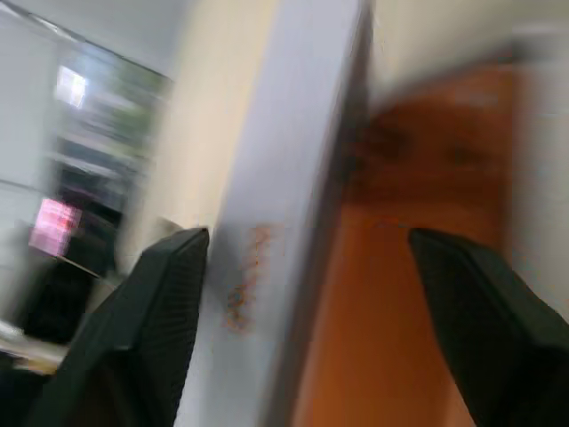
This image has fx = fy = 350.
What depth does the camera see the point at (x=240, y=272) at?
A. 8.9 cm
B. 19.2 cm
A. 8.9 cm
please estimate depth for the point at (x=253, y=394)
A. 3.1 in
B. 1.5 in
A. 3.1 in
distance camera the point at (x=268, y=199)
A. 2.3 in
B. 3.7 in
B. 3.7 in
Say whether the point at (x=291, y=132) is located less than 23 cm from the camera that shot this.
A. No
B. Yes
B. Yes
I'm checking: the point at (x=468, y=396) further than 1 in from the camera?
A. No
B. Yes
B. Yes
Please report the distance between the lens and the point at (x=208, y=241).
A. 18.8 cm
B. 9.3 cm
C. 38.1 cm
B. 9.3 cm
